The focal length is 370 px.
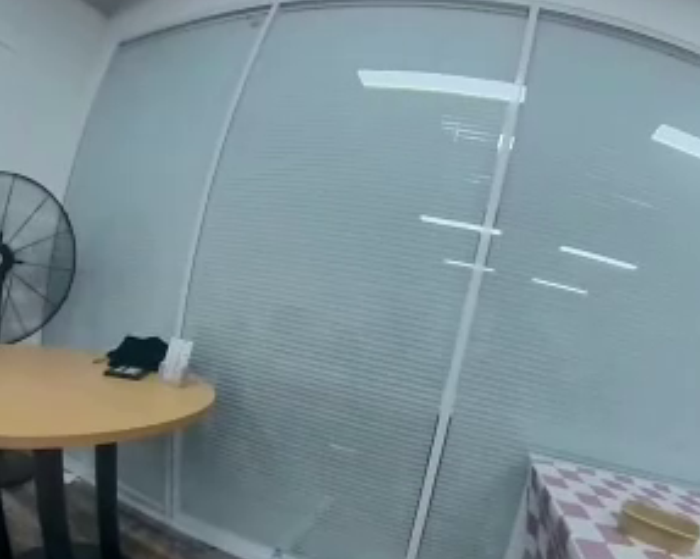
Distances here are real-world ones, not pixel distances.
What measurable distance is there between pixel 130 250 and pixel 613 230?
190.1 centimetres

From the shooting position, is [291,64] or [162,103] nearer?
[291,64]

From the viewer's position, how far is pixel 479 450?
3.348ft

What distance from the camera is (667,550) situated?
37.0cm

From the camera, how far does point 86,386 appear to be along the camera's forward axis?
890mm

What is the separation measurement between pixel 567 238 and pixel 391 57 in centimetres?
92.8

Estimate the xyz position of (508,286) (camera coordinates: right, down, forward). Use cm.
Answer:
(48.7, 0.6, 109.2)

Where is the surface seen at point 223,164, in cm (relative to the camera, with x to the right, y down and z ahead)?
(-50.7, -46.8, 153.7)

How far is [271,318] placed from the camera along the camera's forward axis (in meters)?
1.339

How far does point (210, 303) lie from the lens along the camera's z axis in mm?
1442

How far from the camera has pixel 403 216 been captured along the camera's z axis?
1.243m

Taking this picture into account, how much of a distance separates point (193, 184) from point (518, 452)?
63.30 inches

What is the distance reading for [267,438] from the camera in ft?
4.170

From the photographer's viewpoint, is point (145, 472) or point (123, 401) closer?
point (123, 401)

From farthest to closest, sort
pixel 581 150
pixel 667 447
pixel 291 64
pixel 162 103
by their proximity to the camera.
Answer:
pixel 162 103 → pixel 291 64 → pixel 581 150 → pixel 667 447

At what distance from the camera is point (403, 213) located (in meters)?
1.245

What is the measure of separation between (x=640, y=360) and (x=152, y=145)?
2.148 metres

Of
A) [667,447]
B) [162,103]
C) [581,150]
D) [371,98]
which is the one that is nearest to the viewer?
[667,447]

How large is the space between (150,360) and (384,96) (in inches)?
47.70

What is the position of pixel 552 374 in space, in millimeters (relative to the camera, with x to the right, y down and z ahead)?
(620, 270, 994)

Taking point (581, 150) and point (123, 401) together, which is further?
point (581, 150)

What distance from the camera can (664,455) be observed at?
2.661 ft

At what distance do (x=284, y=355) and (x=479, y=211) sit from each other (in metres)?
0.816
